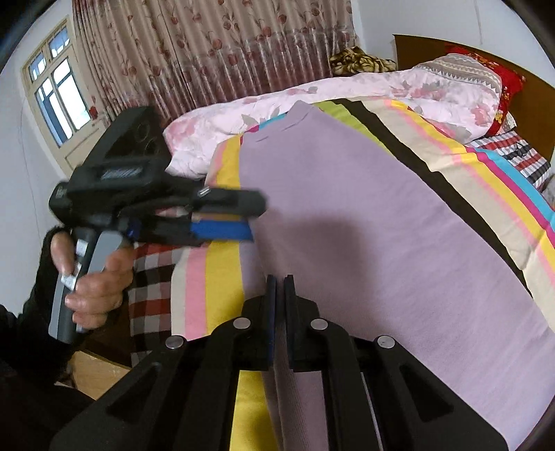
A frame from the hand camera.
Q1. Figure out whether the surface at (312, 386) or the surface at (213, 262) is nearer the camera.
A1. the surface at (312, 386)

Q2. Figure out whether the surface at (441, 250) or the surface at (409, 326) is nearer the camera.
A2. the surface at (409, 326)

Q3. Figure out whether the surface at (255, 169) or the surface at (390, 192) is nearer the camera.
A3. the surface at (390, 192)

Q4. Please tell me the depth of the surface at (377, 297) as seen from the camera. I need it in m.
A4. 0.131 metres

